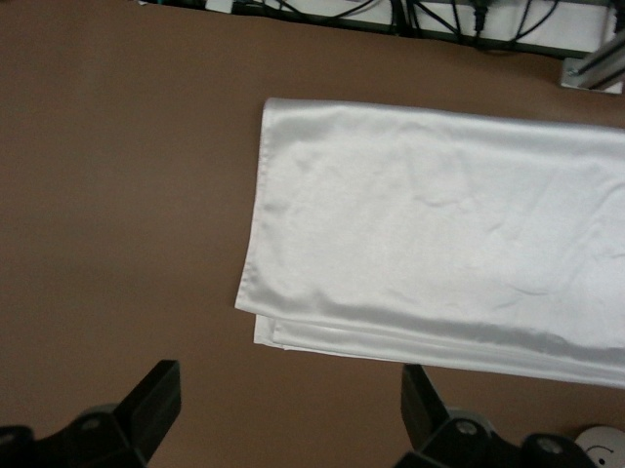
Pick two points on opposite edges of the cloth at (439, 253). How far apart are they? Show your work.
Actual size ≈ 35.1 cm
Edge pixels: (428, 362), (455, 114)
Size in the image = √((455 - 428)² + (362 - 114)²) = 249 px
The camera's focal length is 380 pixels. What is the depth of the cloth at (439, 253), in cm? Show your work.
Distance = focal length × actual size / size in the image = 380 × 35.1 / 249 = 53.6 cm
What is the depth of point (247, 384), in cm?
55.3
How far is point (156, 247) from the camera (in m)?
0.563
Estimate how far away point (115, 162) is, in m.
0.567
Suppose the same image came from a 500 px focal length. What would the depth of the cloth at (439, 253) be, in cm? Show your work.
Distance = focal length × actual size / size in the image = 500 × 35.1 / 249 = 70.5 cm
